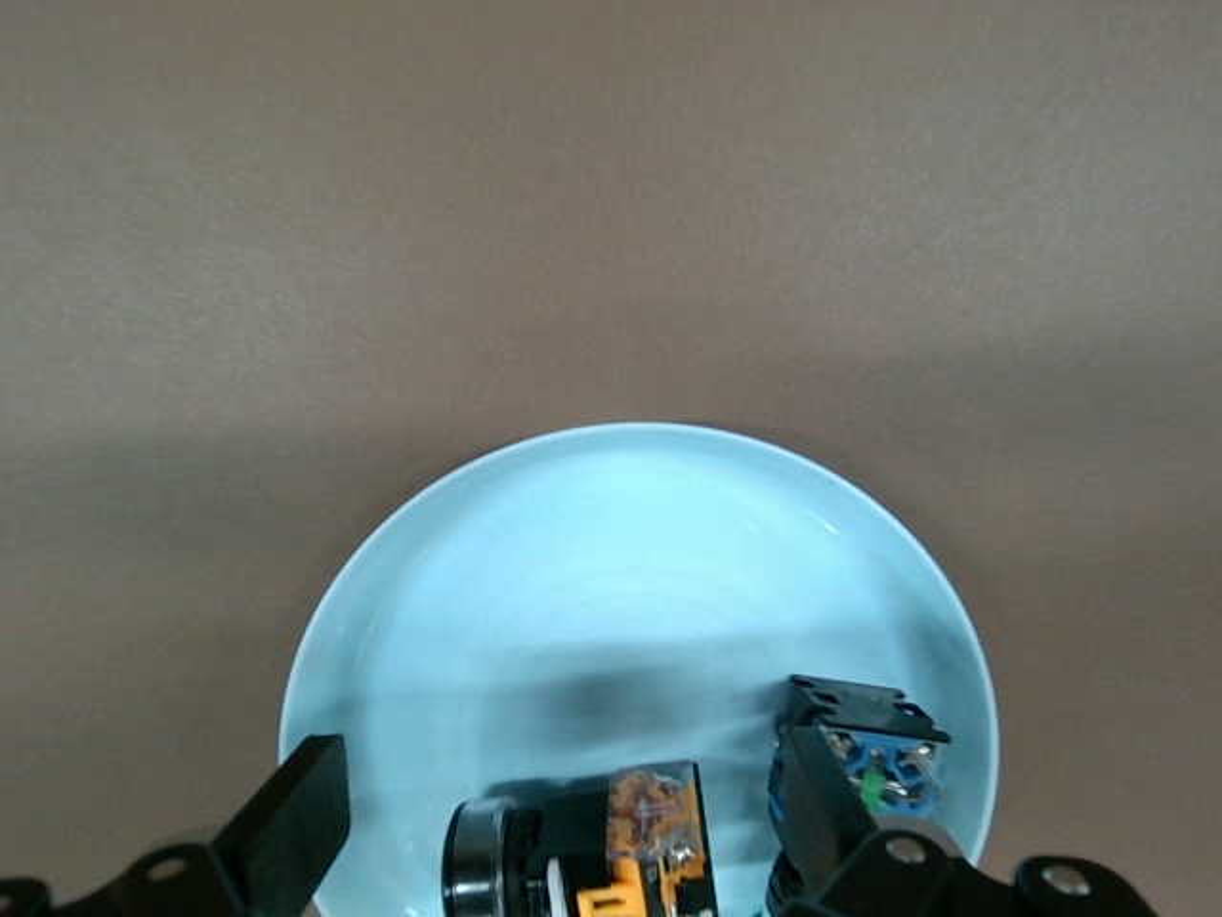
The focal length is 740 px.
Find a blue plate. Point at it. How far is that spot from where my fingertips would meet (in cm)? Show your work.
Where the fingertips would meet: at (570, 747), depth: about 16.4 cm
Blue plate: at (600, 600), depth: about 20.2 cm
Ahead = object depth - fingertip depth = 20.2 - 16.4 = 3.8 cm
Right of the fingertips: about 0.6 cm
Down from the fingertips: about -2.6 cm
Straight-line distance = sqrt(ahead^2 + right^2 + down^2) = sqrt(3.8^2 + 0.6^2 + (-2.6)^2) = 4.6 cm
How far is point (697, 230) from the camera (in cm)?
18.8
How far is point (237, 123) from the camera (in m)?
0.18
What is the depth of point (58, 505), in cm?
19.8
